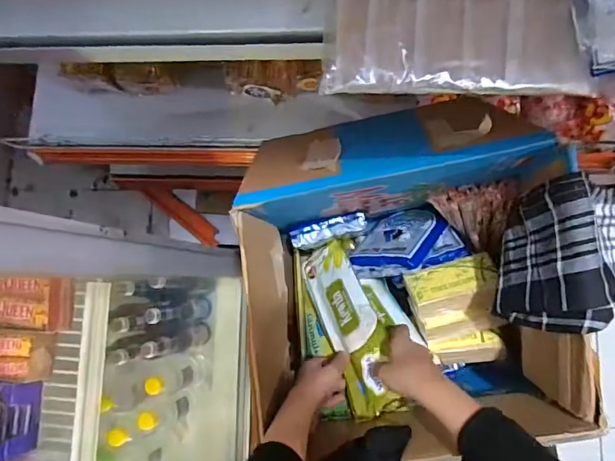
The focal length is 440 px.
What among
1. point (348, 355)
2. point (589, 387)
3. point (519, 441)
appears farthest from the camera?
point (348, 355)

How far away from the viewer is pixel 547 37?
29.0cm

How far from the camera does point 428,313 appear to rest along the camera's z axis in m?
0.575

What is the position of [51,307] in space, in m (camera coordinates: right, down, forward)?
(-0.372, 0.112, 0.660)

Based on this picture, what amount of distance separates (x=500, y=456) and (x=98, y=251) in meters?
0.488

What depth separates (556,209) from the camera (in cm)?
42.6

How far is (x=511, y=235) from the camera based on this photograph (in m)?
0.489

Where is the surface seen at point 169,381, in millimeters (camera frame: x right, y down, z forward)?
(-294, 326, 963)

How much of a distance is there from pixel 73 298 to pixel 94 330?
0.062 m

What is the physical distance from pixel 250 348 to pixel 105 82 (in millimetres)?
464

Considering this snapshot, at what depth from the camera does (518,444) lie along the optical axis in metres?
0.363

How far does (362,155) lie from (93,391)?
1.772 feet

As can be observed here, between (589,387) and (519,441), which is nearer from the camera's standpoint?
(519,441)

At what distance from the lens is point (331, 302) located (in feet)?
2.099

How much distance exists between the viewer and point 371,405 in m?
0.529

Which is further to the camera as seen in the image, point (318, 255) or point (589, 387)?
point (318, 255)

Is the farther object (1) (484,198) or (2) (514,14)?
(1) (484,198)

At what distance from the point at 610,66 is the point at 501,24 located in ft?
0.250

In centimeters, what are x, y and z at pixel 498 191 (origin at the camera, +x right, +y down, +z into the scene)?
(25.1, -5.1, 56.3)

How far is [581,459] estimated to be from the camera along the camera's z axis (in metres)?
1.065

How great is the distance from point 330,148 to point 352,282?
0.705 feet

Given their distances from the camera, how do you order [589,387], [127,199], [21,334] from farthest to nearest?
1. [127,199]
2. [21,334]
3. [589,387]

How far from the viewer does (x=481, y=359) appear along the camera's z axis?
60.7 cm
